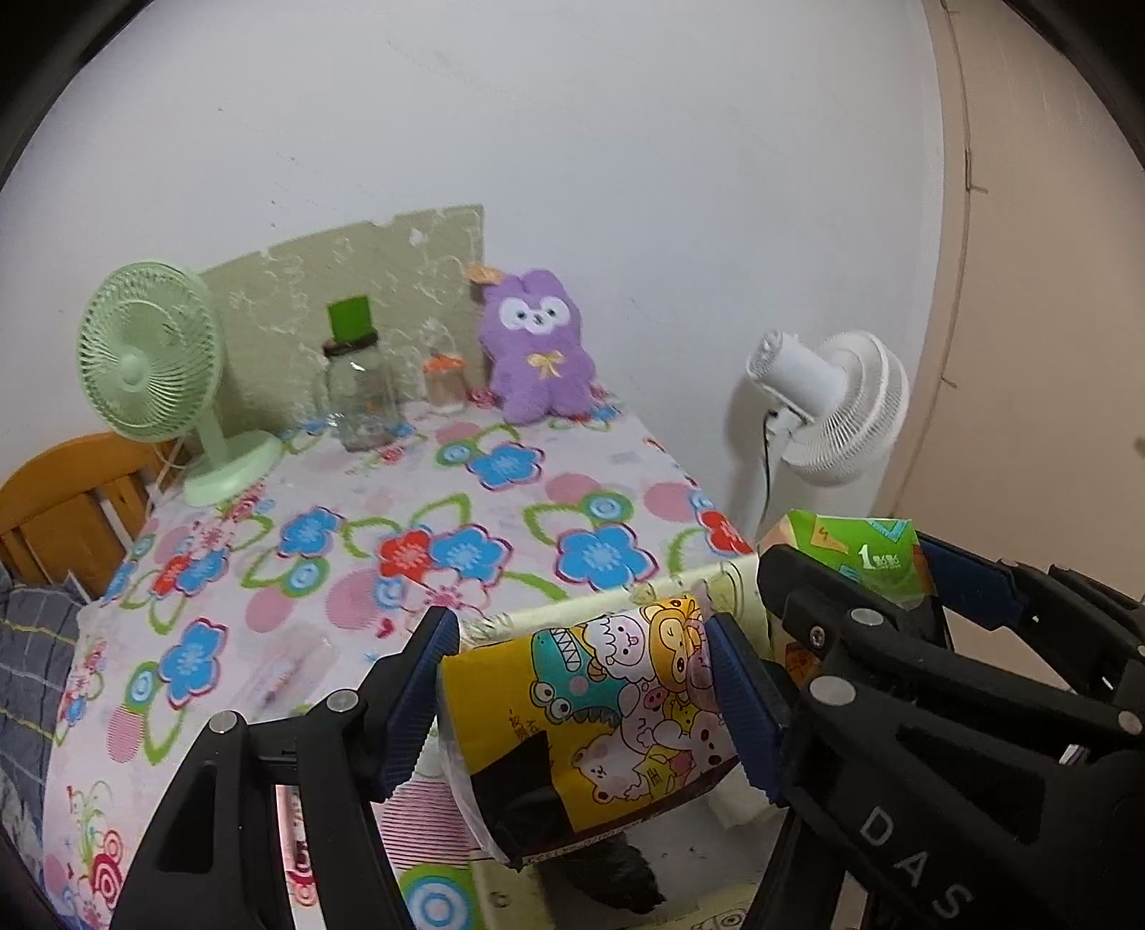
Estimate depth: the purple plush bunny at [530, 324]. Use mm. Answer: Approximately 519 millimetres.
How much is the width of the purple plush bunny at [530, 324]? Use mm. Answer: About 116 millimetres across.
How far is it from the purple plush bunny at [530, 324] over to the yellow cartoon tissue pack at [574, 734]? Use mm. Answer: Somewhere around 514 millimetres.
